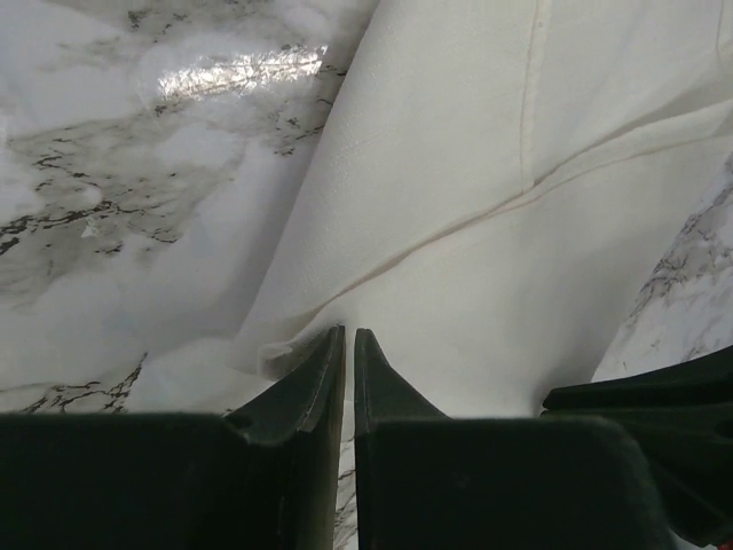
Operator: If you stretched a string from pixel (583, 265) straight to pixel (630, 134), how long would it be?
1: 5.3 inches
2: 9.8 inches
3: 2.9 inches
4: 17.9 inches
Robot: 3: 2.9 inches
Operator: Is distance camera to pixel (263, 348) smaller than 15 inches?
1: Yes
2: No
Robot: 1: Yes
Operator: How much deeper does pixel (630, 134) sit in the image than pixel (126, 348)?
1: 7.1 inches
2: 3.8 inches
Robot: 2: 3.8 inches
Operator: I'd like to know the distance between pixel (392, 447) and pixel (255, 187).
1: 10.9 inches
2: 5.0 inches
3: 1.1 inches
4: 2.3 inches
Robot: 2: 5.0 inches
